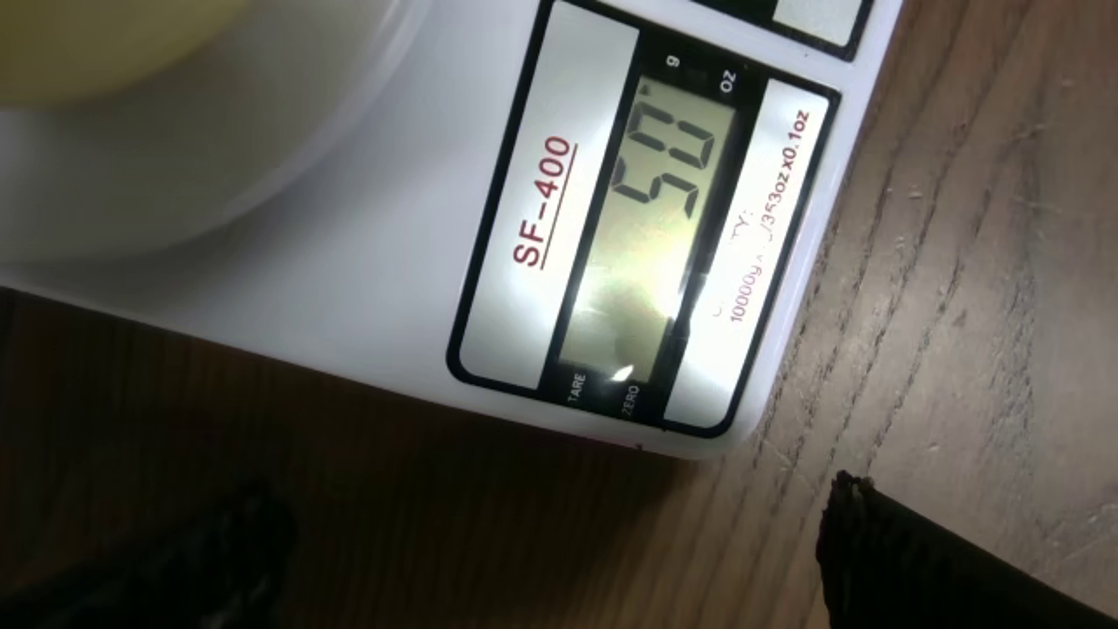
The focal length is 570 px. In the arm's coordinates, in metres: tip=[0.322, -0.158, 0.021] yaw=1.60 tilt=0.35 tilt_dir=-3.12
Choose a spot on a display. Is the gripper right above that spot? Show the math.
Display: at (676, 130)
Going straight down, the gripper lands at: (556, 453)
Offset right in the image ≈ 0.021 m
Offset up in the image ≈ 0.066 m
Image right, in the arm's axes = (cos(yaw), sin(yaw)) = (cos(1.60), sin(1.60)) = (-0.029, 1.000)
Image up, in the arm's axes = (-sin(yaw), cos(yaw)) = (-1.000, -0.029)
Move = offset right * image right + offset up * image up = 0.021 * (-0.029, 1.000) + 0.066 * (-1.000, -0.029) = (-0.067, 0.019) m
New position = tip + move = (0.322, -0.158) + (-0.067, 0.019) = (0.255, -0.139) m
Length of the move = sqrt((-0.067)^2 + 0.019^2) = 0.070 m
Lined up (within 0.02 m)? 0.070 >= 0.02, so no
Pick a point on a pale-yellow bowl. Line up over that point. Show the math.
Pale-yellow bowl: at (82, 46)
Going straight down, the gripper lands at: (556, 453)
Offset right in the image ≈ -0.062 m
Offset up in the image ≈ 0.071 m
Image right, in the arm's axes = (cos(yaw), sin(yaw)) = (cos(1.60), sin(1.60)) = (-0.029, 1.000)
Image up, in the arm's axes = (-sin(yaw), cos(yaw)) = (-1.000, -0.029)
Move = offset right * image right + offset up * image up = -0.062 * (-0.029, 1.000) + 0.071 * (-1.000, -0.029) = (-0.069, -0.064) m
New position = tip + move = (0.322, -0.158) + (-0.069, -0.064) = (0.253, -0.222) m
Length of the move = sqrt((-0.069)^2 + (-0.064)^2) = 0.094 m
Lined up before the move (within 0.02 m)? 0.094 >= 0.02, so no
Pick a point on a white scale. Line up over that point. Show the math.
White scale: at (530, 262)
Going straight down, the gripper lands at: (556, 453)
Offset right in the image ≈ -0.005 m
Offset up in the image ≈ 0.042 m
Image right, in the arm's axes = (cos(yaw), sin(yaw)) = (cos(1.60), sin(1.60)) = (-0.029, 1.000)
Image up, in the arm's axes = (-sin(yaw), cos(yaw)) = (-1.000, -0.029)
Move = offset right * image right + offset up * image up = -0.005 * (-0.029, 1.000) + 0.042 * (-1.000, -0.029) = (-0.042, -0.006) m
New position = tip + move = (0.322, -0.158) + (-0.042, -0.006) = (0.280, -0.164) m
Length of the move = sqrt((-0.042)^2 + (-0.006)^2) = 0.042 m
Lined up before the move (within 0.02 m)? 0.042 >= 0.02, so no
